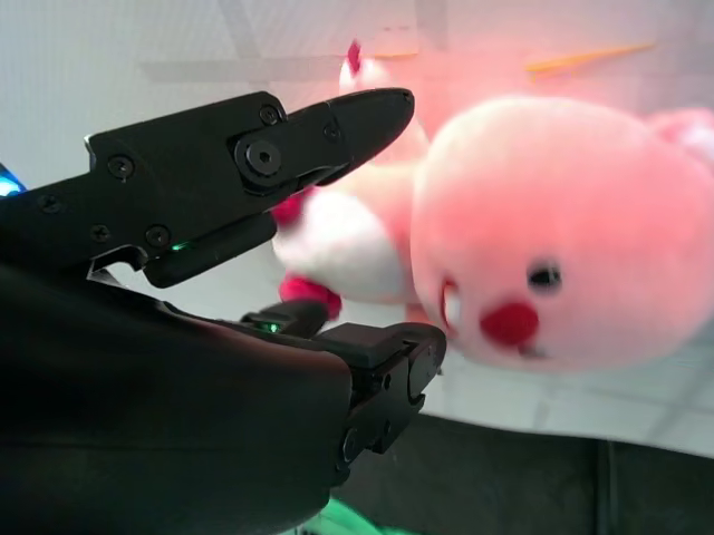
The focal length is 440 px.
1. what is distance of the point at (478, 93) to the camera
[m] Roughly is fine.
0.19 m
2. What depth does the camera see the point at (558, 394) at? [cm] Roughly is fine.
36 cm
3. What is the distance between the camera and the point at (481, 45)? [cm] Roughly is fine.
17 cm
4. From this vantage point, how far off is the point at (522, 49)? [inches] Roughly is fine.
7 in
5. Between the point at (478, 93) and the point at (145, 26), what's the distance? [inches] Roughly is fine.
6 in
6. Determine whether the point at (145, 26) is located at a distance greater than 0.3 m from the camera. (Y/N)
N
